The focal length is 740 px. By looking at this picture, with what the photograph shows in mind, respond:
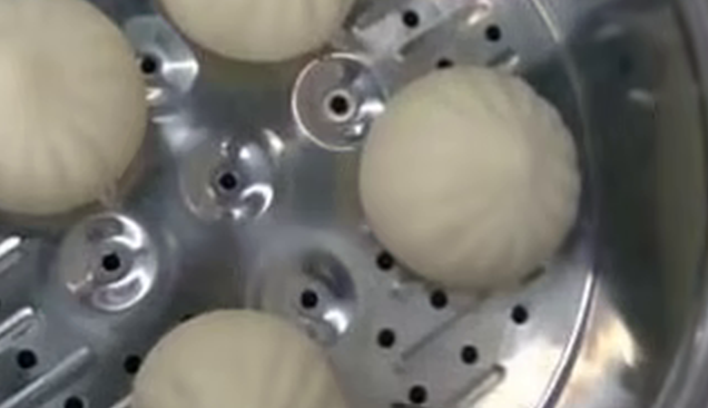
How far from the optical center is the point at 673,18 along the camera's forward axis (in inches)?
9.54

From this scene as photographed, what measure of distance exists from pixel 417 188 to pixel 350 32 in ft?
0.271

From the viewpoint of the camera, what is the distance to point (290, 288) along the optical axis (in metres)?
0.264

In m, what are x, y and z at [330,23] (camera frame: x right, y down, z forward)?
(-0.009, -0.061, 0.258)

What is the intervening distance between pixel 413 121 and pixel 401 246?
40mm

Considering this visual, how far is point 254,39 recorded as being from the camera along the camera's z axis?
249 millimetres

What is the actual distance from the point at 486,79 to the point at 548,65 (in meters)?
0.048

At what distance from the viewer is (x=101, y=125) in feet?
0.732

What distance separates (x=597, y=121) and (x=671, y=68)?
0.115 feet

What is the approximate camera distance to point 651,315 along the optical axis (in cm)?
24.0

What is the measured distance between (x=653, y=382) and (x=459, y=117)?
0.096 m

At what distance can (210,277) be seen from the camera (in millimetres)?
258

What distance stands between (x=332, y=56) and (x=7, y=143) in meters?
0.126

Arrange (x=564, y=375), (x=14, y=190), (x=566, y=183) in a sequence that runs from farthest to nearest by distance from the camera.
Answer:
(x=564, y=375) → (x=566, y=183) → (x=14, y=190)

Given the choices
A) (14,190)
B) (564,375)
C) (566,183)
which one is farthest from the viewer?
(564,375)

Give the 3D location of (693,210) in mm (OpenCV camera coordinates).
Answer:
(97, 3, 232)

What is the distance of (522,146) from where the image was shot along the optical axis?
0.236 meters

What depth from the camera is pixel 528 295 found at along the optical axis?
0.280m

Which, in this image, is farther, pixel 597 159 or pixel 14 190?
pixel 597 159

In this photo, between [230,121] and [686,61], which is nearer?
[686,61]

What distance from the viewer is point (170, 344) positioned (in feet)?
0.748

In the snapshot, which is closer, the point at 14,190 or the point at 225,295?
the point at 14,190

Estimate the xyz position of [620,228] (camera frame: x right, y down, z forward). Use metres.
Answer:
(0.087, 0.009, 0.262)
